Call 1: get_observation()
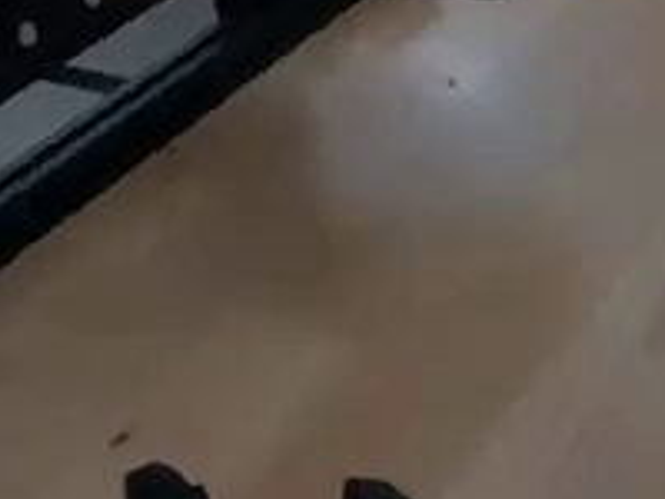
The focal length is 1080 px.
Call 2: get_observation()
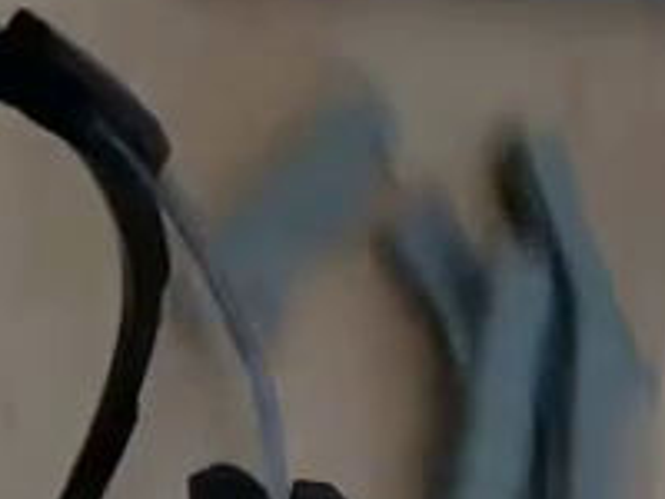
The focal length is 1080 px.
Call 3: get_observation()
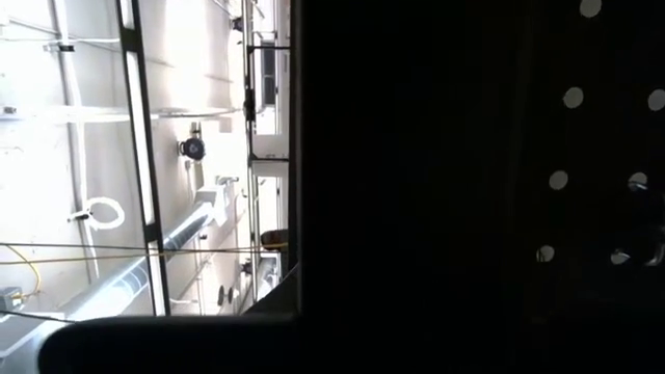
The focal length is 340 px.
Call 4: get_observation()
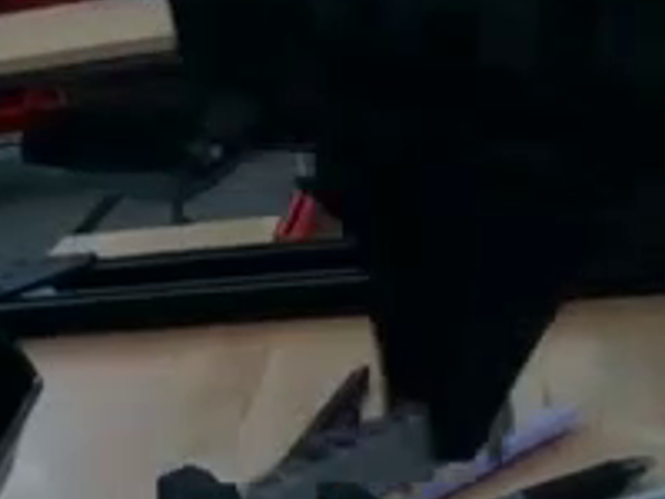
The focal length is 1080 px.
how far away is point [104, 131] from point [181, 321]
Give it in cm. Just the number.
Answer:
199.6
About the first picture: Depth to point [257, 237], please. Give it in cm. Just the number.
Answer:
34.6
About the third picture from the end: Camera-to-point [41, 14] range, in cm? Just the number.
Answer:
26.2
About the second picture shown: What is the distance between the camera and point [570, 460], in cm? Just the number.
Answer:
29.3
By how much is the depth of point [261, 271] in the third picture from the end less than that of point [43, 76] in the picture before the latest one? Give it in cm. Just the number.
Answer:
171.7
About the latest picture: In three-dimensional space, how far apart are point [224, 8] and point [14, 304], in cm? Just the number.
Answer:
42.1
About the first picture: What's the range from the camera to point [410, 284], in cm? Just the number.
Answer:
32.0
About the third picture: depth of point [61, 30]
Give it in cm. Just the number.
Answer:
211.0
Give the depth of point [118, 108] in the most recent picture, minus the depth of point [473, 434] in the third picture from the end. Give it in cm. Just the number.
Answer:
222.8
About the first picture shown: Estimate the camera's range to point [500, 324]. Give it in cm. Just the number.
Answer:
30.2
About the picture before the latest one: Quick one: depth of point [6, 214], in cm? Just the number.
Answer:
178.1
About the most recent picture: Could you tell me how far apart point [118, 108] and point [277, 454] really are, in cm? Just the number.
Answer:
214.3
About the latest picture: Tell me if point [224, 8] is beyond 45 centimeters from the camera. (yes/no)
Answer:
No.
